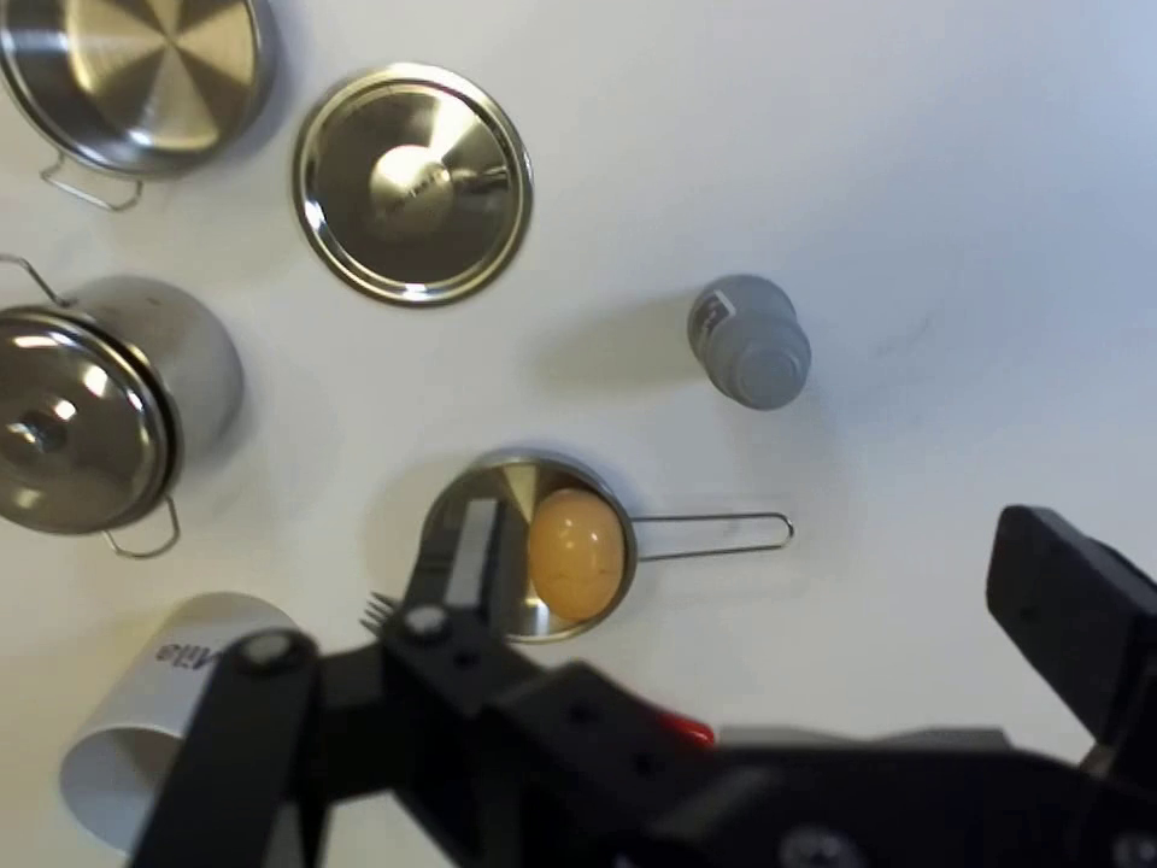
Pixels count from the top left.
- the lid at [410, 154], width
Tell me briefly.
- I'd say 9.7 cm.
- What depth would a depth sensor at the camera report for the egg? Tell me briefly.
- 38.7 cm.
- What depth would a depth sensor at the camera report for the small pot at [82, 383]? Tell me briefly.
- Depth: 32.4 cm.
